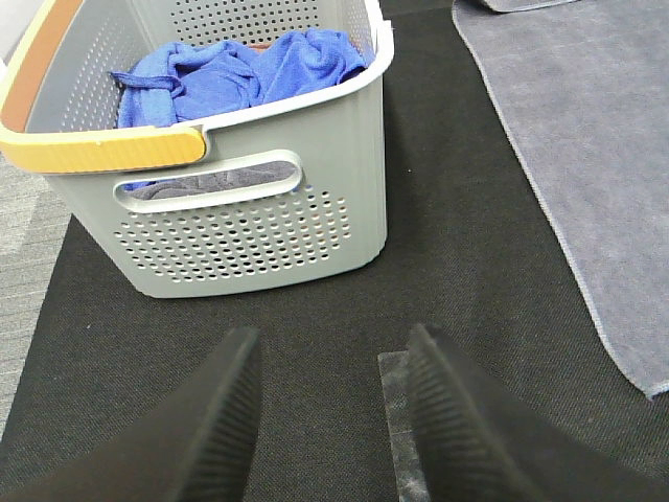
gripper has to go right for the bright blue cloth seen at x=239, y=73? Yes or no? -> no
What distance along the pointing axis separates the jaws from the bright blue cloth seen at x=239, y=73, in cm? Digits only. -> 44
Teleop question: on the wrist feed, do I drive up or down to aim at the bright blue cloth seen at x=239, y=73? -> up
